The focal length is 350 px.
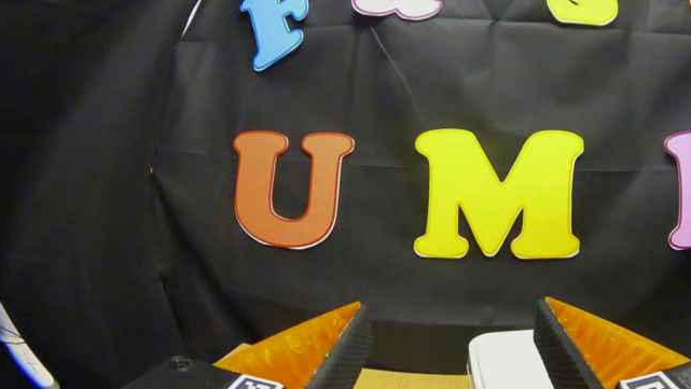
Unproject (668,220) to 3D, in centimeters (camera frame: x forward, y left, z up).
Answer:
(45.3, -61.7, -7.9)

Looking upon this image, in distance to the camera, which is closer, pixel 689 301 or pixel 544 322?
pixel 544 322

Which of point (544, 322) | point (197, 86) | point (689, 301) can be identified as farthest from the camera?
point (197, 86)

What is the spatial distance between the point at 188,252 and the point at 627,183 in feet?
3.337

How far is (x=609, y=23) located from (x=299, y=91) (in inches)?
27.63

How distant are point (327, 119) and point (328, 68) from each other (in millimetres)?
123

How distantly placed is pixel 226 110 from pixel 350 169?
13.59 inches

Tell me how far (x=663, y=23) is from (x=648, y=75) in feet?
0.612

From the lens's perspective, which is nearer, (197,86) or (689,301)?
(689,301)

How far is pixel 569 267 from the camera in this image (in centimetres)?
55.3

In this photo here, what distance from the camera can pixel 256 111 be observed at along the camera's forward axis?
731mm

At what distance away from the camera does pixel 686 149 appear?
0.425 metres

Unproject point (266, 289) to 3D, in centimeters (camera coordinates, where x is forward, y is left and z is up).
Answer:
(75.3, 19.1, -24.1)

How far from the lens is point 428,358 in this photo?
2.126 ft

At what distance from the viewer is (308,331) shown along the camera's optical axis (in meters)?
0.124

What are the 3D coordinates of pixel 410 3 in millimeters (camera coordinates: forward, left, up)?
(618, -107, 455)

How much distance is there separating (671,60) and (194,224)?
118.8cm

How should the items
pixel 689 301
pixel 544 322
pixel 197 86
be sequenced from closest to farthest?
pixel 544 322
pixel 689 301
pixel 197 86

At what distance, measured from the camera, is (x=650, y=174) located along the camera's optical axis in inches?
18.53

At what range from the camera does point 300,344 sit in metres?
0.114

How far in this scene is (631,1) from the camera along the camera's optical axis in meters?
0.457

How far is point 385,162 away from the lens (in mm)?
648
